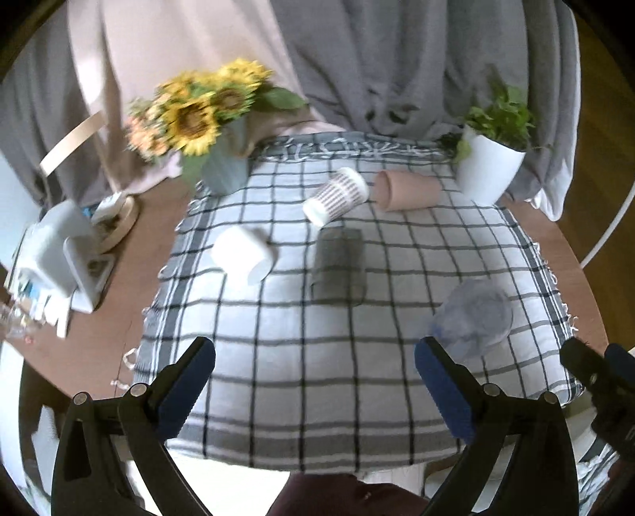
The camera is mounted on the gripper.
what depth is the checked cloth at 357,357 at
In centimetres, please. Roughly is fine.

27 centimetres

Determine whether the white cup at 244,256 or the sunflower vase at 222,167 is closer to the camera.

the white cup

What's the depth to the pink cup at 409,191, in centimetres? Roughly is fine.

37 centimetres

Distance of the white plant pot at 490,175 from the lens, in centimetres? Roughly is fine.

36 centimetres

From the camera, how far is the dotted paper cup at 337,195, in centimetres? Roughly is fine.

37 centimetres

